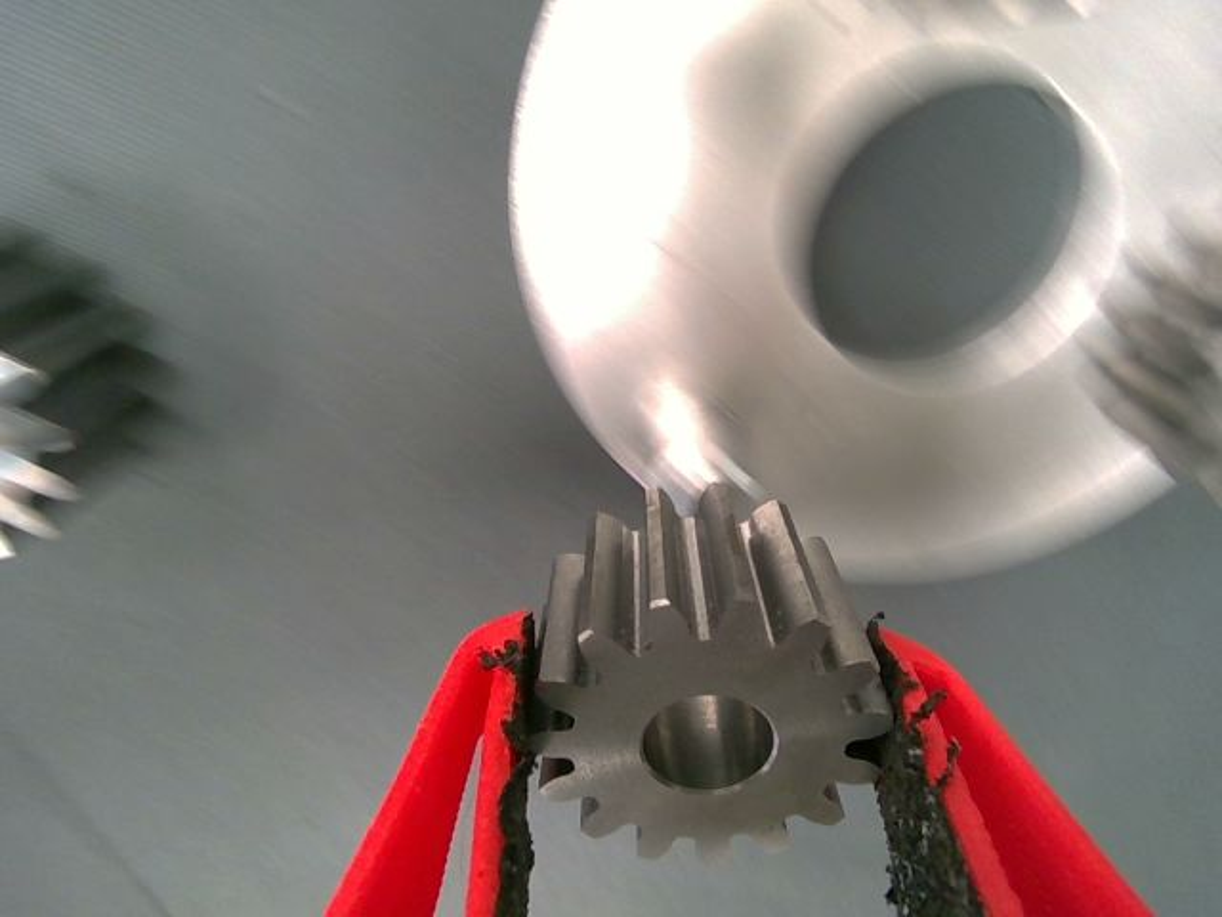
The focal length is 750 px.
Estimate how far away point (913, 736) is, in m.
0.076
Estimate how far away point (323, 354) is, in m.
0.140
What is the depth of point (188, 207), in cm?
12.7
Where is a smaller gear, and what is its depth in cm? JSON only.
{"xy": [711, 688], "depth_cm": 8.0}
